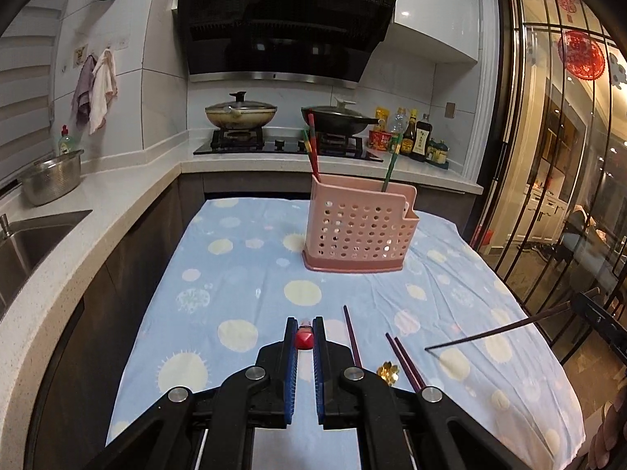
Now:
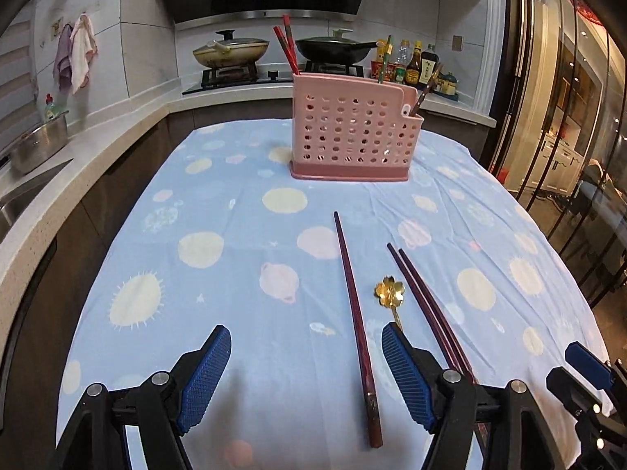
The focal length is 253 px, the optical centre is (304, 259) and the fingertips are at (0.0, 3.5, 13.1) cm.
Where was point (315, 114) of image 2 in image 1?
[331, 218]
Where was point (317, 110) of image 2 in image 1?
[333, 215]
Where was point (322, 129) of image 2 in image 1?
[335, 230]
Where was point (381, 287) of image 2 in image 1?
[381, 370]
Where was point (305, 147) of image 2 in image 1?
[320, 245]
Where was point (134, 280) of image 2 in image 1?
[178, 357]
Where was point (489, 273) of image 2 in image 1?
[466, 349]
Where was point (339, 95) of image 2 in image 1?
[352, 203]
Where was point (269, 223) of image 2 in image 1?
[291, 314]
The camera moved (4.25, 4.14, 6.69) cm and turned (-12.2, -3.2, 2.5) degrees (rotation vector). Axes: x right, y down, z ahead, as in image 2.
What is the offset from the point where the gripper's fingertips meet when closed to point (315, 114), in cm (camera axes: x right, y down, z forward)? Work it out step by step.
Same point in image 1: (331, 218)
Lens distortion: too large to triangulate
Depth ≈ 27.6 cm
Right of the camera ≈ 1.3 cm
Down from the camera ≈ -17.9 cm
From the fingertips = (right, down, depth) − fingertips = (1.3, -17.9, 27.6) − (0.0, 3.5, 13.1) = (1.3, -21.4, 14.5) cm
Would the fingertips close on that exact spot? no
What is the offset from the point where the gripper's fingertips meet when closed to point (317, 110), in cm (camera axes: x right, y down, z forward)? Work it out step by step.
Same point in image 1: (333, 215)
Lens distortion: too large to triangulate
Depth ≈ 27.2 cm
Right of the camera ≈ 1.6 cm
Down from the camera ≈ -18.2 cm
From the fingertips = (right, down, depth) − fingertips = (1.6, -18.2, 27.2) − (0.0, 3.5, 13.1) = (1.6, -21.7, 14.1) cm
Would the fingertips close on that exact spot? no
